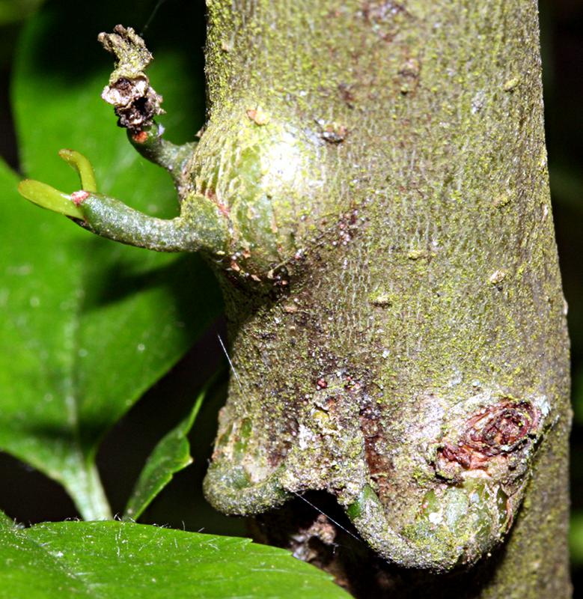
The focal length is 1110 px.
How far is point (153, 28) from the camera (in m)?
0.14
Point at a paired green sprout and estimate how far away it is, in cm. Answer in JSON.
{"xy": [58, 196], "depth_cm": 9.2}
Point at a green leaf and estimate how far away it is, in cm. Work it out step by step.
Position in the image: (164, 463)
Edge pixels: (128, 519), (207, 385)
Apparent size = sqrt((207 - 128)**2 + (519 - 385)**2) = 156 px
True size ~ 1.7 cm
Depth = focal length * true size / apparent size = 1110 * 1.7 / 156 = 12.1 cm
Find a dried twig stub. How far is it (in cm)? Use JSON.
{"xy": [130, 80], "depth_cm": 9.2}
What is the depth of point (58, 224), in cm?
14.5
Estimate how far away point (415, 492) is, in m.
0.10
